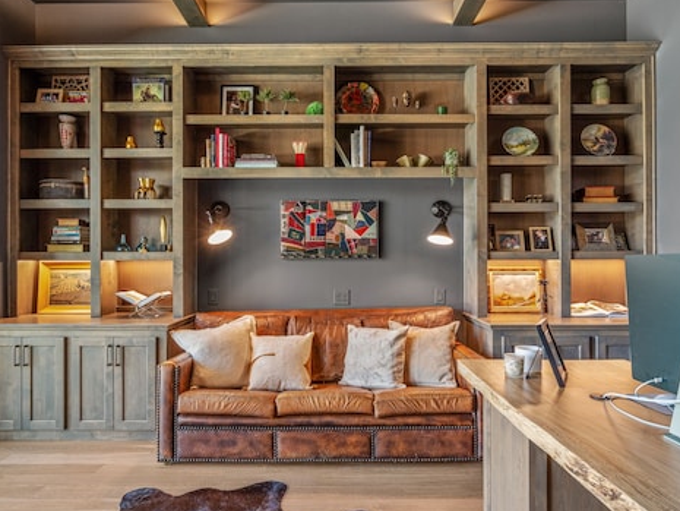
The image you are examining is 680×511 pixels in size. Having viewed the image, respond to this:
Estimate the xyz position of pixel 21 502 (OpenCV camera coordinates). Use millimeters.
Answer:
(-1712, 1328, 2681)

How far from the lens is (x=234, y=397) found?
3.20m

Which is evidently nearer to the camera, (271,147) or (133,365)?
(133,365)

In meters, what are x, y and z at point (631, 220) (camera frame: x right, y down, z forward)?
(2.30, -0.28, 4.05)

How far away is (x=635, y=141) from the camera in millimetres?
3997

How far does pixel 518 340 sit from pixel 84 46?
3880 millimetres

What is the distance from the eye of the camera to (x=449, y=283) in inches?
167

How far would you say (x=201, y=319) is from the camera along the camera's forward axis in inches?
153

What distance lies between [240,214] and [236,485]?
7.01 feet

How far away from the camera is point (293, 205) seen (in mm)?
4206

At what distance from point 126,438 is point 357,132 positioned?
281 cm

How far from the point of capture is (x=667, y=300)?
1.46m

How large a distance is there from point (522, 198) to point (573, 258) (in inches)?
24.8

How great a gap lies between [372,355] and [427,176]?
1410 mm

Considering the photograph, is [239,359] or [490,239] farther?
[490,239]

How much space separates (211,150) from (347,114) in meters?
1.09

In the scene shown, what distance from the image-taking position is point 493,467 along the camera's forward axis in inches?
87.0

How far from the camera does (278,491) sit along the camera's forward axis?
2818 mm

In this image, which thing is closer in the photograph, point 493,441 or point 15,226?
point 493,441

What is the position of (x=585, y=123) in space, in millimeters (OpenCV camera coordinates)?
(2002, -1070, 4192)

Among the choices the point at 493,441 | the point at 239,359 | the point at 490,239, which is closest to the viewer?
the point at 493,441

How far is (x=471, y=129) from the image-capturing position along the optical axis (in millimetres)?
3983

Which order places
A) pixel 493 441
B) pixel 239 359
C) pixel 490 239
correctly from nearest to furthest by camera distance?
pixel 493 441 < pixel 239 359 < pixel 490 239
